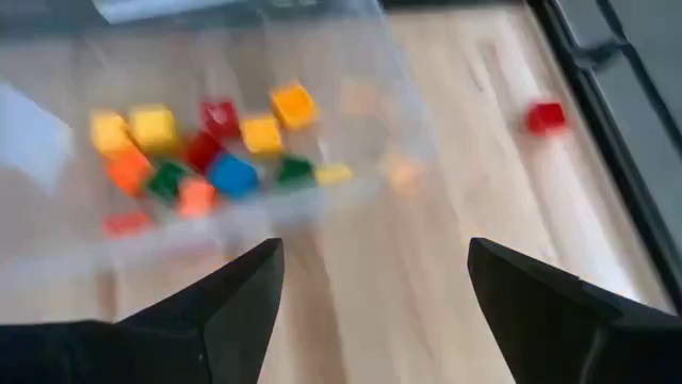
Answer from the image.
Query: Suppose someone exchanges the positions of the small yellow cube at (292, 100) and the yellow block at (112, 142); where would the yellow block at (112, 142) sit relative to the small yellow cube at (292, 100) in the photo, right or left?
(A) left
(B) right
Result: (B) right
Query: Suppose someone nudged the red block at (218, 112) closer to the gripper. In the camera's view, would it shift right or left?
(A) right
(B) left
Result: (A) right
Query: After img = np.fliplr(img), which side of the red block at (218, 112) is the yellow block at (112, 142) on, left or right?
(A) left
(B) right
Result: (B) right
